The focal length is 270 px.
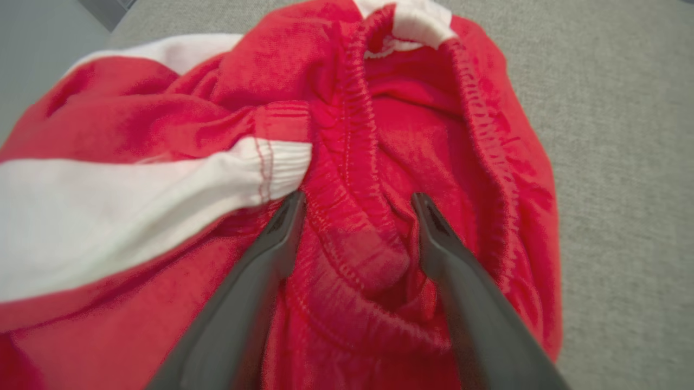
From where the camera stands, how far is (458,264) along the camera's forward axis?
73mm

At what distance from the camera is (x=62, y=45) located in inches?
14.12

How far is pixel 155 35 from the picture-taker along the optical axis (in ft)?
0.506

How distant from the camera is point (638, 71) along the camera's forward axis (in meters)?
0.114

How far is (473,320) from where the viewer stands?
2.41 inches

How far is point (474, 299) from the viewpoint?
64 millimetres

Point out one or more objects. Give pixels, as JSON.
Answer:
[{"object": "crumpled red-and-white garment", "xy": [390, 136]}]

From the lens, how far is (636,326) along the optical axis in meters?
0.081

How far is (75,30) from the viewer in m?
0.366
